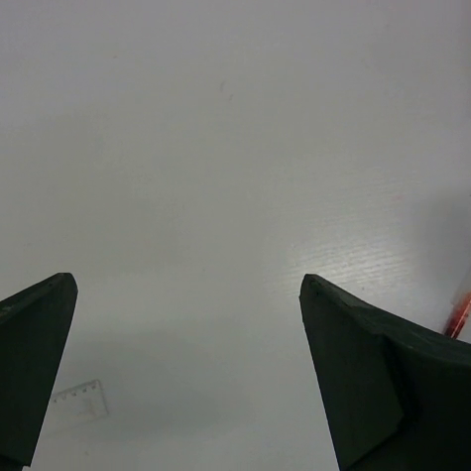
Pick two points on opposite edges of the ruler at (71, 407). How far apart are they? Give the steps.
Real span ≈ 3.4 cm
Opposite edges: (65, 389), (77, 425)
Span in the image = √((77 - 65)² + (425 - 389)²) = 38 px
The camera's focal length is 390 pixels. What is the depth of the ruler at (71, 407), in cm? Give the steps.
Distance = focal length · real span / span in the image = 390 · 3.4 / 38 = 34.9 cm
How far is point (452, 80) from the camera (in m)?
0.375
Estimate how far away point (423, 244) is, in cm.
34.8
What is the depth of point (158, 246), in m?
0.375
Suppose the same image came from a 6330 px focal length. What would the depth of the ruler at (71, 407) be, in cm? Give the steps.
Distance = focal length · real span / span in the image = 6330 · 3.4 / 38 = 566.4 cm
